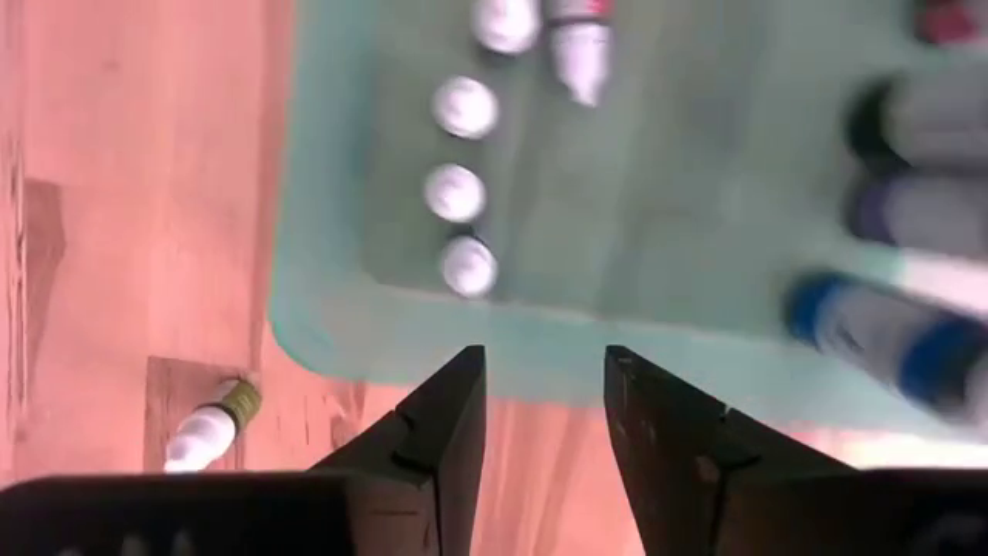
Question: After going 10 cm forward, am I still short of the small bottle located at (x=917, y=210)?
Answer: no

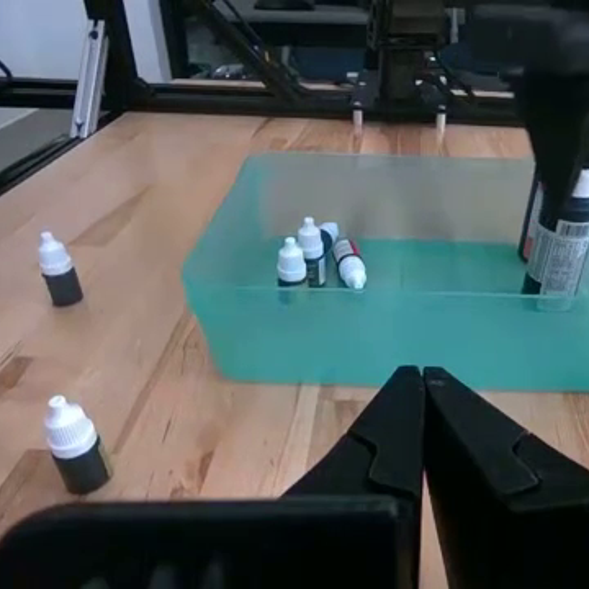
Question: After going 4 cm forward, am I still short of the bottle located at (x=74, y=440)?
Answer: yes

